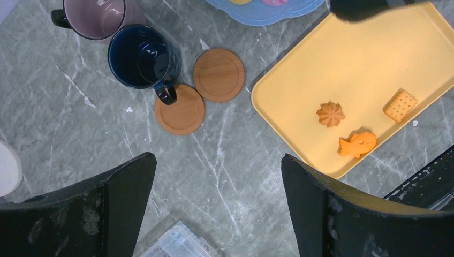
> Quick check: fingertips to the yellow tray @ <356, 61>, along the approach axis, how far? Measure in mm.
Approx. 252 millimeters.
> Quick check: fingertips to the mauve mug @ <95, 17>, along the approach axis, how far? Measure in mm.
Approx. 291 millimeters.
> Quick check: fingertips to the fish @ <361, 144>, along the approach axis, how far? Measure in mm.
Approx. 148 millimeters.
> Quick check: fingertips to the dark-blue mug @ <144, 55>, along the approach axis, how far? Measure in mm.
Approx. 269 millimeters.
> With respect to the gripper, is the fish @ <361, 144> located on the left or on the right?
Right.
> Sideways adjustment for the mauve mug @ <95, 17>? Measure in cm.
Left: 20.8 centimeters.
